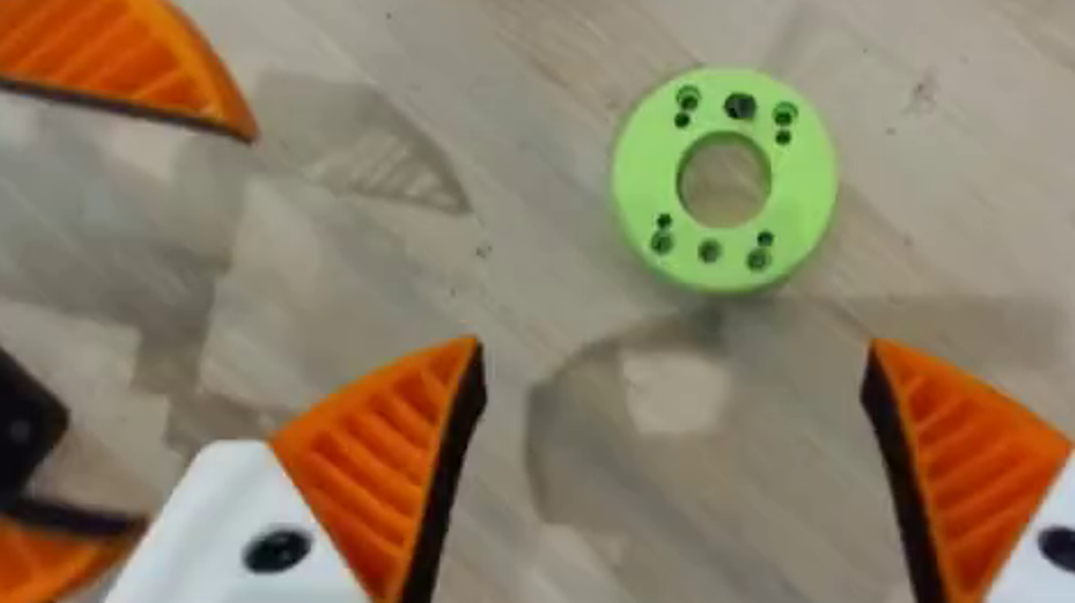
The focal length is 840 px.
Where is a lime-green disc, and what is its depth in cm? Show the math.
Pixel: (717, 102)
Endpoints: (725, 70), (725, 293)
Apparent size = 293 - 70 = 223 px
Real size ~ 8.8 cm
Distance from the camera = focal length * real size / apparent size = 840 * 8.8 / 223 = 33.1 cm
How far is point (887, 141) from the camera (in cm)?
35.0
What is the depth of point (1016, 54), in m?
0.347
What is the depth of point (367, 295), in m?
0.361
